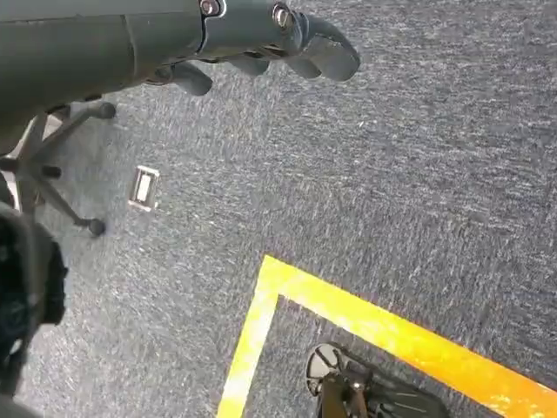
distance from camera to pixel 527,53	0.47 m
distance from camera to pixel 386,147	0.55 m
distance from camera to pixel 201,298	0.72 m
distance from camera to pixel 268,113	0.67 m
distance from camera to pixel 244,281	0.67 m
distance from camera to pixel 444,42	0.52 m
